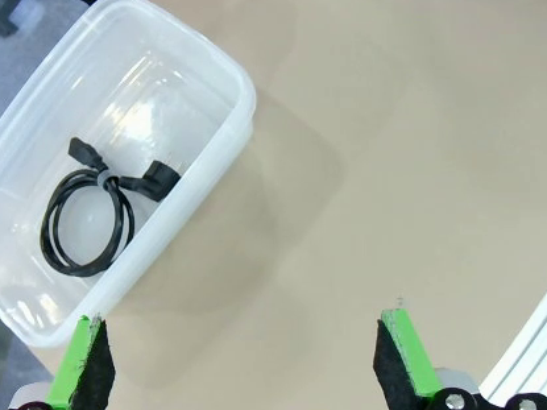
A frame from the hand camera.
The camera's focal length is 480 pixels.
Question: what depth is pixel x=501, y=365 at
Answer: 22.5 in

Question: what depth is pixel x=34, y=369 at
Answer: 57.6 in

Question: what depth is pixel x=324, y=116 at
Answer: 19.9 in

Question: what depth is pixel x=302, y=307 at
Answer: 19.0 in

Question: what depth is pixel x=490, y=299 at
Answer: 17.8 in

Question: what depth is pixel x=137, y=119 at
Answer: 20.9 in

